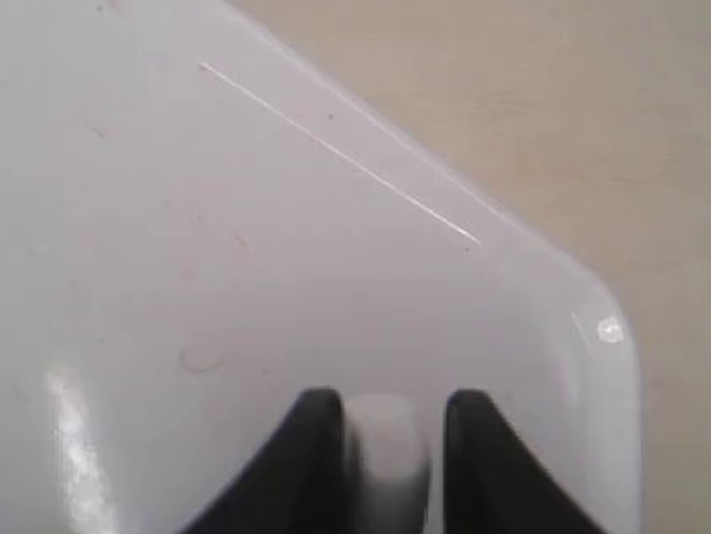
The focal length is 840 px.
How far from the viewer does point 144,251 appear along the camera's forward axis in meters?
0.199

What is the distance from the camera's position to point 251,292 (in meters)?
0.214

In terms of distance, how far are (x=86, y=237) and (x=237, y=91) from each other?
67 mm

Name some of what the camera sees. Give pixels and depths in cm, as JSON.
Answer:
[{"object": "tray", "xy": [103, 193], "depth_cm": 19.8}]

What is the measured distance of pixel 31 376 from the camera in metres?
0.174

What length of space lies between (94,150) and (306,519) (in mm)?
139

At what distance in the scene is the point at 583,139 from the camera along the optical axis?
35.2 cm

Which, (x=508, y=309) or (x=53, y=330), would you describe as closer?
(x=53, y=330)

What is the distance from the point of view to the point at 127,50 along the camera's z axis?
21.7 centimetres

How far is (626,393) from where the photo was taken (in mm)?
290

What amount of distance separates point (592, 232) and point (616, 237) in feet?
0.055

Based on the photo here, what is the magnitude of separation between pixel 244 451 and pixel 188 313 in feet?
0.114

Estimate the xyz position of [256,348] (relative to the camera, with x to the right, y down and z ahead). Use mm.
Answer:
(-24, 20, 209)

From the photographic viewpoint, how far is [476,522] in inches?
3.56

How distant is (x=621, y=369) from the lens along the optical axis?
0.293 metres

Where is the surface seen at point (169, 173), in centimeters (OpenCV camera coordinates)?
(-4.6, -2.4, 21.1)

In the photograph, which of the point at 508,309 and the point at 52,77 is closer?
the point at 52,77
